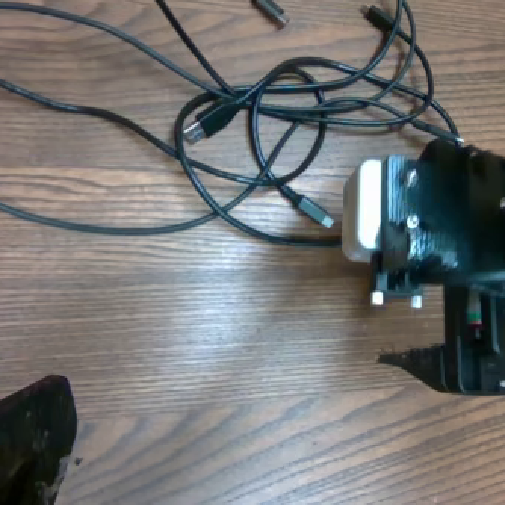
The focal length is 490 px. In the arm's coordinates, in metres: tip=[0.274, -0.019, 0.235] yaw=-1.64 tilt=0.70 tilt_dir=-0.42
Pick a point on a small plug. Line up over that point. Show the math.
Small plug: pixel (216, 117)
Going straight down, the gripper lands at: (215, 352)
Offset right in the image ≈ -0.007 m
Offset up in the image ≈ 0.164 m
Image right, in the arm's axes = (cos(yaw), sin(yaw)) = (cos(-1.64), sin(-1.64)) = (-0.069, -0.998)
Image up, in the arm's axes = (-sin(yaw), cos(yaw)) = (0.998, -0.069)
Move = offset right · image right + offset up · image up = -0.007 · (-0.069, -0.998) + 0.164 · (0.998, -0.069) = (0.164, -0.004) m
Goal = tip + move = (0.274, -0.019) + (0.164, -0.004) = (0.438, -0.023) m
Distance to move = √(0.164² + (-0.004)²) = 0.164 m
Lined up before moving (within 0.02 m)? 0.164 ≥ 0.02, so no
